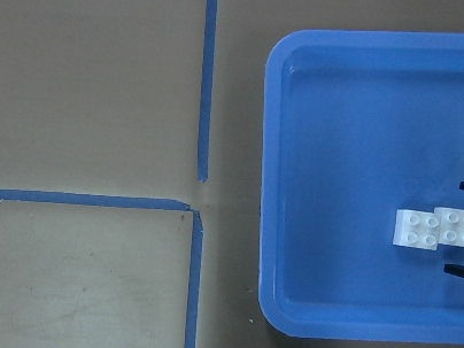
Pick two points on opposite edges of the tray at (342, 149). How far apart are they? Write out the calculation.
Actual size ≈ 26.5 cm
Edges: (408, 342), (417, 33)
Apparent size = √((417 − 408)² + (342 − 33)²) = 309 px
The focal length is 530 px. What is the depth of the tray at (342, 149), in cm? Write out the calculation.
Distance from the camera = focal length × actual size / apparent size = 530 × 26.5 / 309 = 45.5 cm
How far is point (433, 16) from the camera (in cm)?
49.0
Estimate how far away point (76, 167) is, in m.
0.500
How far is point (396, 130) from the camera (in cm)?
48.8
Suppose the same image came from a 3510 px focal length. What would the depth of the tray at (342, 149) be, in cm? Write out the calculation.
Distance from the camera = focal length × actual size / apparent size = 3510 × 26.5 / 309 = 301.0 cm
